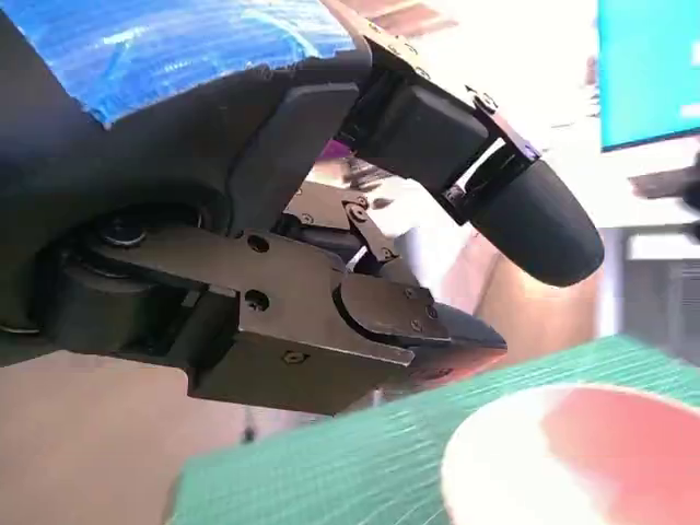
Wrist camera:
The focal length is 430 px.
Query: How long would a straight line from point x=576, y=426 to point x=462, y=445 be? Give it in inches.
Result: 4.5 inches
Query: How long would a straight line from point x=481, y=427 to point x=603, y=378 be? Give it in inches.
Result: 9.6 inches
Query: How long would a straight line from point x=639, y=454 to point x=677, y=23 be? Give it in inches.
Result: 40.3 inches
Query: Checking: how far is point x=576, y=426 from my camera right now? Give it in inches.
Result: 13.9 inches
Query: Can you tell how far point x=639, y=454 is from the camera? Give it in inches.
Result: 12.9 inches
Query: Check the photo: how much farther is point x=263, y=462 than point x=481, y=427? Give it in inches.
Result: 5.2 inches
